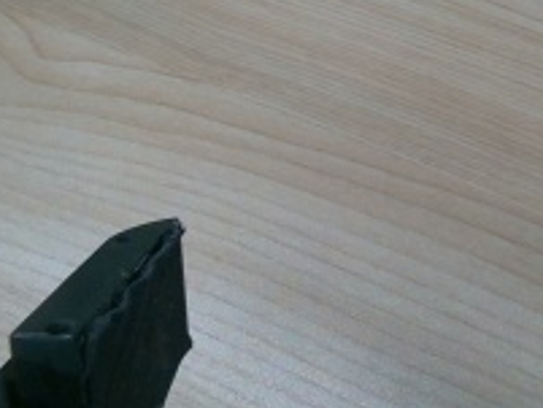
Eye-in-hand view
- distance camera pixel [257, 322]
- 15.4 centimetres
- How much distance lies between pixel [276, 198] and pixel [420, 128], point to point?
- 5.2 centimetres
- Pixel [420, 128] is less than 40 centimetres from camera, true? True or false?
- True
